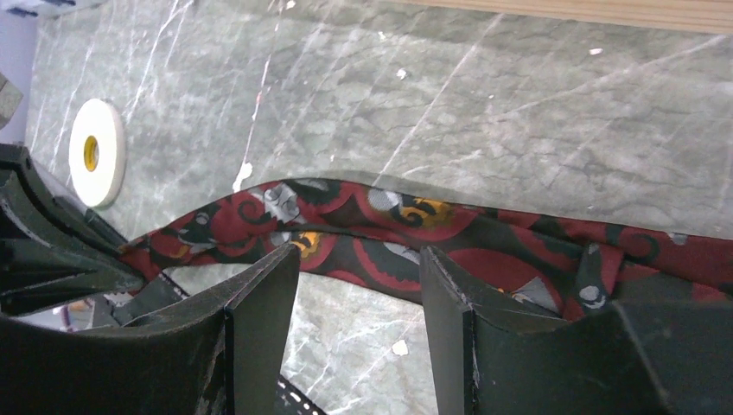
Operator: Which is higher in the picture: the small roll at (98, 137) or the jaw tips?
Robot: the small roll at (98, 137)
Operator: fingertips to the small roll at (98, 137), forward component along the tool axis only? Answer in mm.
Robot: 241 millimetres
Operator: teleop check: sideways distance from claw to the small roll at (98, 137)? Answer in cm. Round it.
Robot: left by 30 centimetres
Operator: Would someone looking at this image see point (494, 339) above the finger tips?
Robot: no
